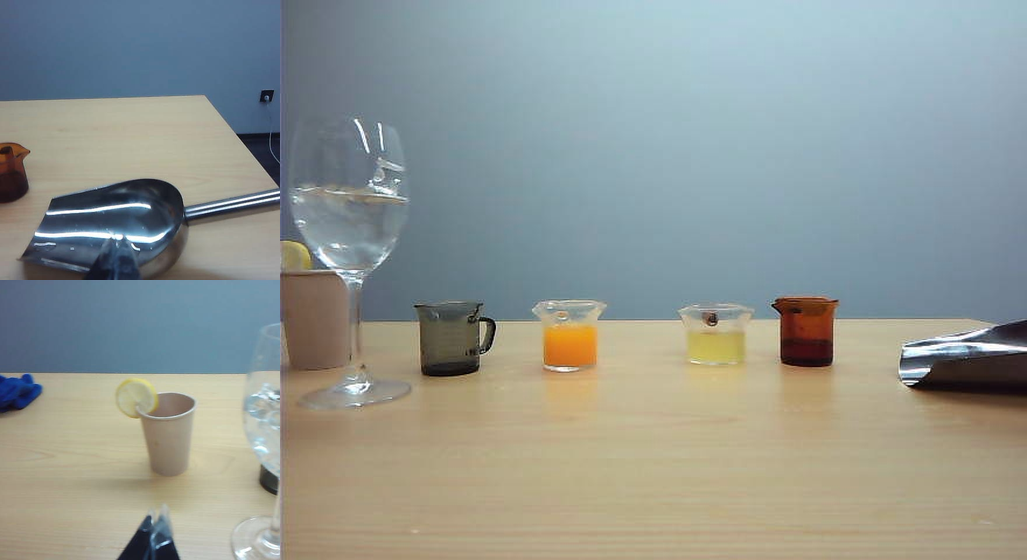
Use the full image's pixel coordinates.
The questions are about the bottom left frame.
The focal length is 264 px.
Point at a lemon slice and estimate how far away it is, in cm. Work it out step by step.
Pixel: (136, 396)
Edges: (117, 406), (154, 388)
Size in the image = sqrt((154 - 117)**2 + (406 - 388)**2) = 41 px
Real size ~ 5.3 cm
Depth = focal length * real size / size in the image = 264 * 5.3 / 41 = 34.1 cm
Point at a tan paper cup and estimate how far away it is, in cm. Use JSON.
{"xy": [168, 433], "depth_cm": 30.6}
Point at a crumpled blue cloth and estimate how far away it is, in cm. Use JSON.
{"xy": [11, 391], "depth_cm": 51.0}
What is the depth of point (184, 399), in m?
0.35
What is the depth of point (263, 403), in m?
0.16
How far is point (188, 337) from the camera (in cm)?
67.3
